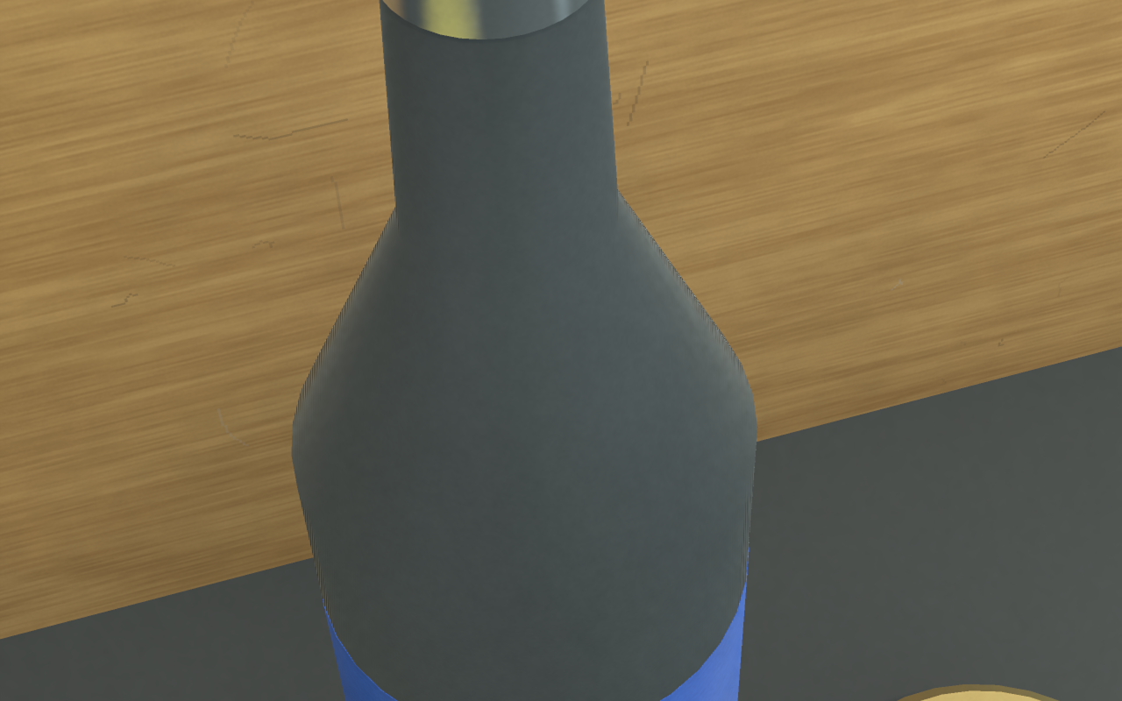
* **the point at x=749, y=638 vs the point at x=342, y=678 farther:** point at x=749, y=638
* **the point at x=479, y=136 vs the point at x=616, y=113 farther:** point at x=616, y=113
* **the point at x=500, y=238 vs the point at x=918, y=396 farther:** point at x=918, y=396
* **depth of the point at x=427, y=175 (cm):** 26.9
